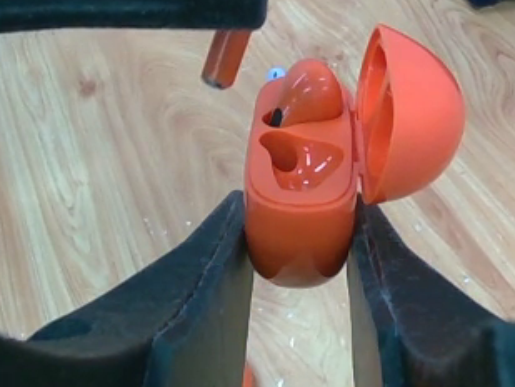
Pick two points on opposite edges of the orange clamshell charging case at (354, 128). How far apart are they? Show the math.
True size ≈ 4.7 cm
Edges: (245, 232), (433, 54)
Size in the image = √((433 − 245)² + (232 − 54)²) = 259 px
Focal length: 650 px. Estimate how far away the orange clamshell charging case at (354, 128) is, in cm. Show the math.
Distance from the camera = focal length × true size / size in the image = 650 × 4.7 / 259 = 11.8 cm
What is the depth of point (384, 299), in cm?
8.6
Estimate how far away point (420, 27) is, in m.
0.469
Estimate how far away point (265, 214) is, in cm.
11.0
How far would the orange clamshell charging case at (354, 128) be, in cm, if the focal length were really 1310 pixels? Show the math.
Distance from the camera = focal length × true size / size in the image = 1310 × 4.7 / 259 = 23.8 cm
